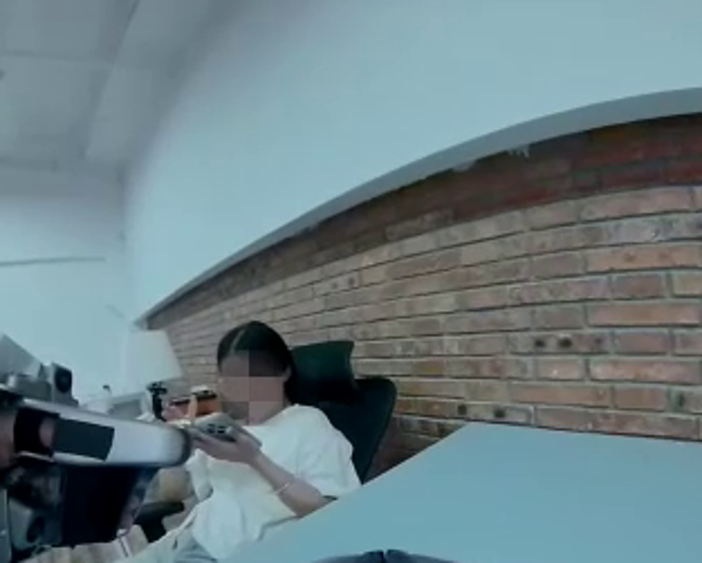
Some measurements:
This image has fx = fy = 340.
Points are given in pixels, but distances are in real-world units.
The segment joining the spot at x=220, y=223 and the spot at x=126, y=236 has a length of 233.4 cm.
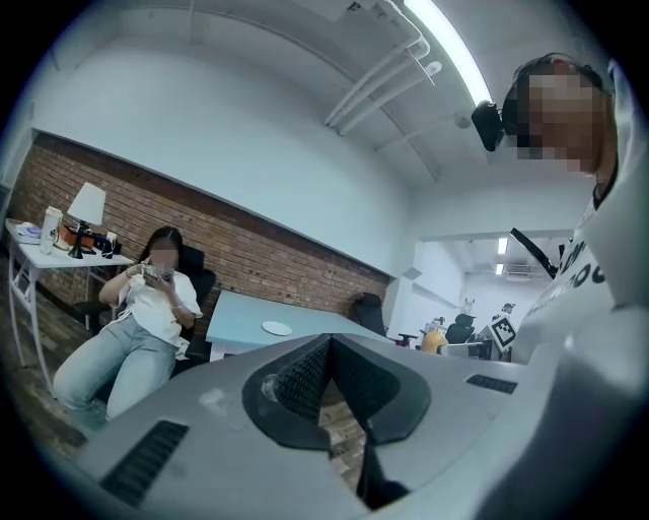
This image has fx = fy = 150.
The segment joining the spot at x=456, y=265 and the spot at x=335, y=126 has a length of 535.5 cm.
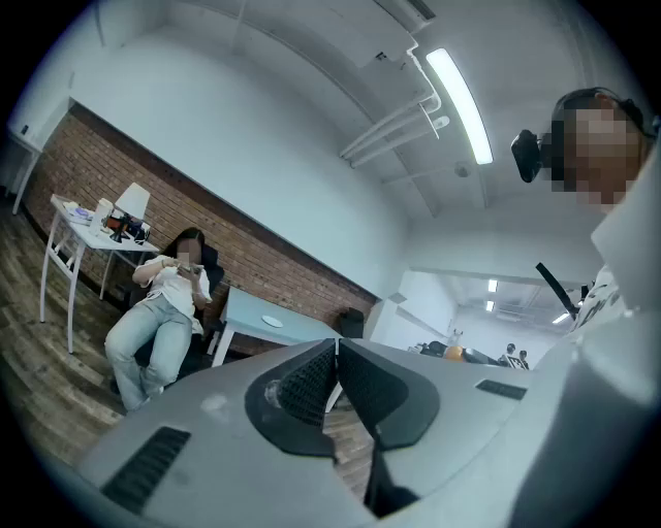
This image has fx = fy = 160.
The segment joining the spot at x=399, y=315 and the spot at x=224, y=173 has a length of 364.5 cm.
